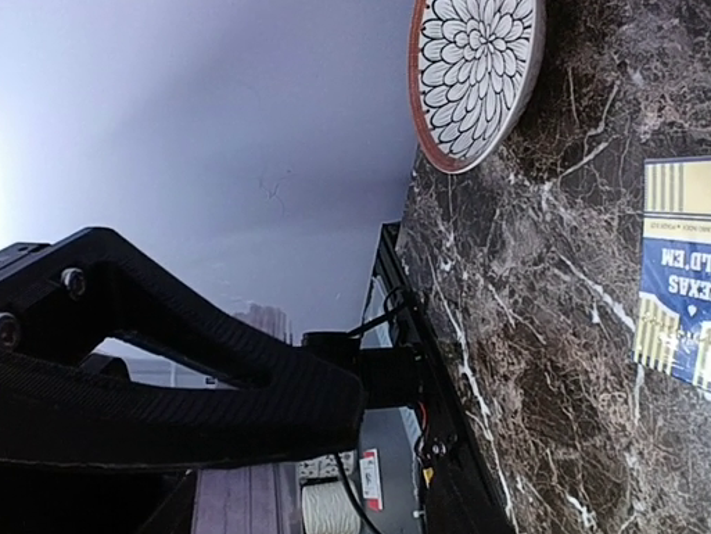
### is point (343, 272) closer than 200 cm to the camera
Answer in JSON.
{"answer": true}

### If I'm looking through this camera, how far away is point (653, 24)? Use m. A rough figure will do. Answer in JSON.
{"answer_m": 0.18}

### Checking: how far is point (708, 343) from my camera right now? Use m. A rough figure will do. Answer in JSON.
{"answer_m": 0.15}

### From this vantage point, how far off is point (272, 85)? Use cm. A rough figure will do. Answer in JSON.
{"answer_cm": 47}

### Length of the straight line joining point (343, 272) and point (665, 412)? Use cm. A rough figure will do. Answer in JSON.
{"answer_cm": 49}

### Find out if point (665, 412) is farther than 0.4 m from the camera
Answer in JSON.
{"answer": false}

